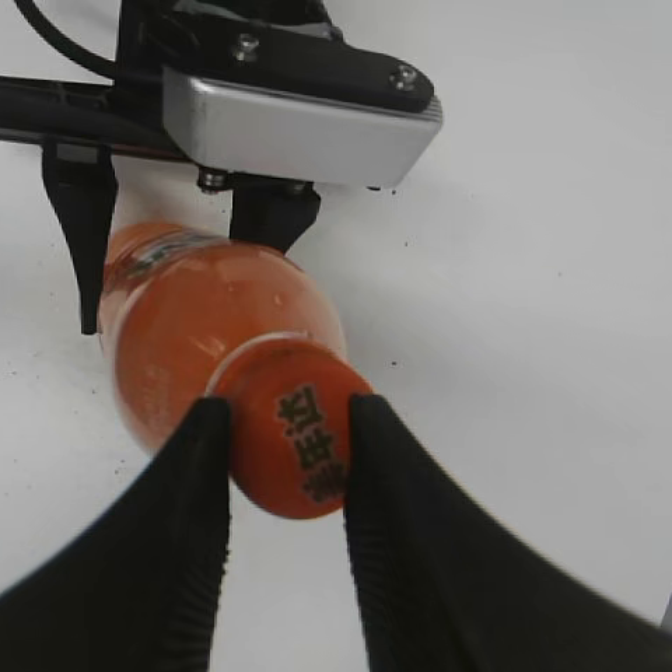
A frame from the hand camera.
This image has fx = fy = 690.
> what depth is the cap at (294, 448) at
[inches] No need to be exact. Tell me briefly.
Maybe 5 in.
